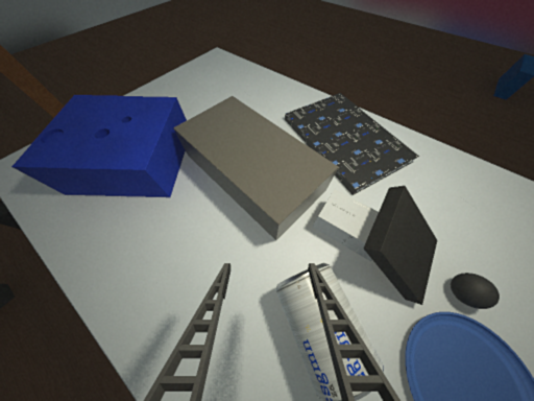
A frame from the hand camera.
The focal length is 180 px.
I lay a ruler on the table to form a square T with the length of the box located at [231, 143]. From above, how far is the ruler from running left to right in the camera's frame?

45 degrees

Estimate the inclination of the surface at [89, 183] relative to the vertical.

0 degrees

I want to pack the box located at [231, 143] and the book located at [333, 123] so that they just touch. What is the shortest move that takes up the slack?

3.7 cm

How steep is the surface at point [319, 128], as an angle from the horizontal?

0 degrees

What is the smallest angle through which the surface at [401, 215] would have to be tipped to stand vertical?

53 degrees

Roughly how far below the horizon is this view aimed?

61 degrees

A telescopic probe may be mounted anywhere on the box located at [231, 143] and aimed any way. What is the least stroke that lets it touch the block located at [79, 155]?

0.9 cm

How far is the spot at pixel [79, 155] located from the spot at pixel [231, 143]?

22.3 cm

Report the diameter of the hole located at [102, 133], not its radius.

2.3 cm

